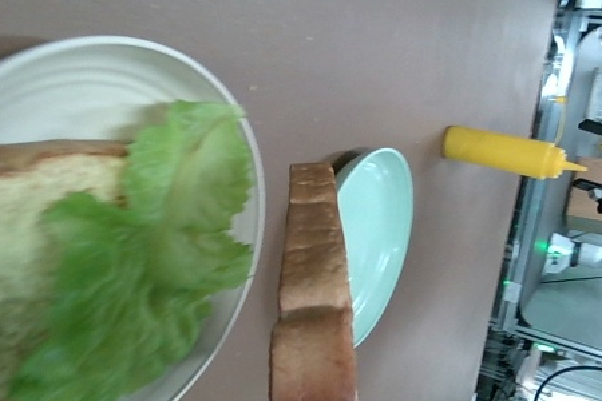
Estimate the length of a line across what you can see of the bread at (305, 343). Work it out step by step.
True span ≈ 1.8 cm
Edges: (272, 343), (352, 343)
Span in pixels = 352 - 272 = 80 px
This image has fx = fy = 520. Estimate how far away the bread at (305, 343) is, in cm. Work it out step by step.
Depth = focal length × true span / span in pixels = 520 × 1.8 / 80 = 11.7 cm
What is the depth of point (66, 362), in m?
0.227
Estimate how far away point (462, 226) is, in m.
0.921
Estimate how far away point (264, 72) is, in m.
0.343
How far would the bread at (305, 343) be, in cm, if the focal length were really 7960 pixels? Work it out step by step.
Depth = focal length × true span / span in pixels = 7960 × 1.8 / 80 = 179.1 cm
